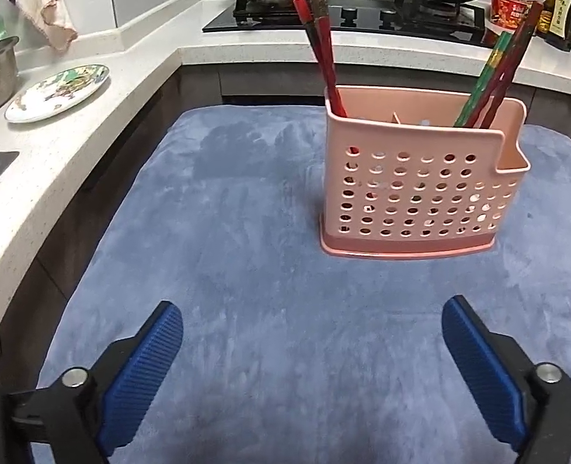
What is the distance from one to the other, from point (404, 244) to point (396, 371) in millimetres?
121

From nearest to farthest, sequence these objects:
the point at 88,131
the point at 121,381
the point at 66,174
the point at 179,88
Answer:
the point at 121,381, the point at 66,174, the point at 88,131, the point at 179,88

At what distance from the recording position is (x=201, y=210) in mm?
390

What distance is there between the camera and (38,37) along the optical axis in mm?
612

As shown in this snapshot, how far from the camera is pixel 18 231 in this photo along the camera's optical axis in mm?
286

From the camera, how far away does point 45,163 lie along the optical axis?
0.363 metres

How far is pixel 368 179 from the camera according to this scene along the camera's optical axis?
0.896 feet

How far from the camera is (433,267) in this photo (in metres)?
0.325

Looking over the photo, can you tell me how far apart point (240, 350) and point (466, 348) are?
219mm

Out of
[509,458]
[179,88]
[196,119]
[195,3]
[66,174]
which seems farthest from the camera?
[195,3]

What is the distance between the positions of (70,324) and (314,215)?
0.275m

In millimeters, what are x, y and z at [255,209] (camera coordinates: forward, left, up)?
(387, 33, 24)

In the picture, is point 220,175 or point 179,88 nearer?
point 220,175

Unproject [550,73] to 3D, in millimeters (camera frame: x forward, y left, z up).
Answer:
(581, -589, 343)

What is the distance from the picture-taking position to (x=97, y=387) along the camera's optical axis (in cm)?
7.0

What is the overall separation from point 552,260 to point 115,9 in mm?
869

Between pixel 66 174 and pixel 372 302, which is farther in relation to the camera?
pixel 66 174

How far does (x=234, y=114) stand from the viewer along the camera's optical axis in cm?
53.0

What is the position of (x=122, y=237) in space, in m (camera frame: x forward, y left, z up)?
(0.364, 0.178, -0.009)

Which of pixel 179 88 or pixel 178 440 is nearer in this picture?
pixel 178 440

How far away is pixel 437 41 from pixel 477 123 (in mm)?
539

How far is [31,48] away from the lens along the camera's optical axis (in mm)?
631

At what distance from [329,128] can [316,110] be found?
305 mm
